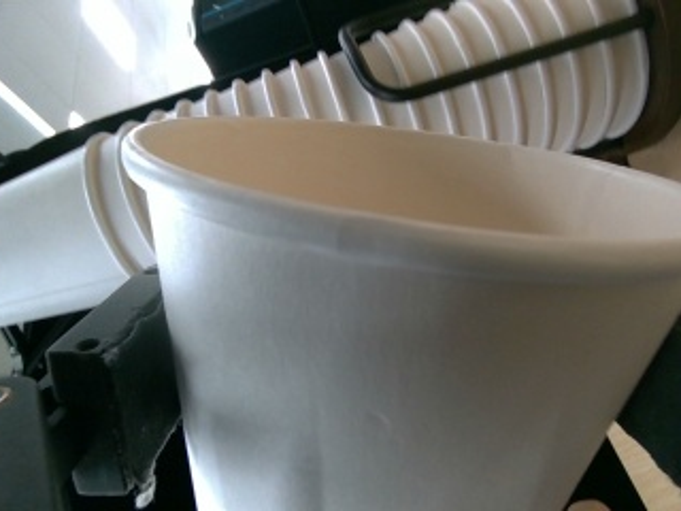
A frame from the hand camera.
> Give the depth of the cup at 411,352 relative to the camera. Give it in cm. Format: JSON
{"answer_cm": 4.9}
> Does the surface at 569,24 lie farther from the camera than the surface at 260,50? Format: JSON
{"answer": false}
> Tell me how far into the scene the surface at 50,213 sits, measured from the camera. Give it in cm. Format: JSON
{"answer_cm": 20.6}
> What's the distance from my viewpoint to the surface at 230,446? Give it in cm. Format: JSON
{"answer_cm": 6.7}
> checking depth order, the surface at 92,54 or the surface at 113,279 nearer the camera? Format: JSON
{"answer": "surface at 113,279"}
